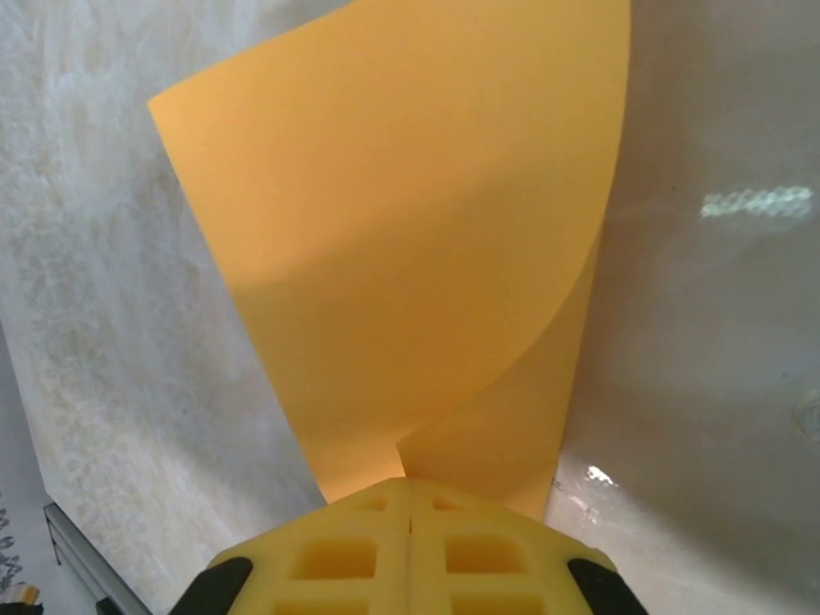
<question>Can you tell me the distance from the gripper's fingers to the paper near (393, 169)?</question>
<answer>65 millimeters from the fingertips.</answer>
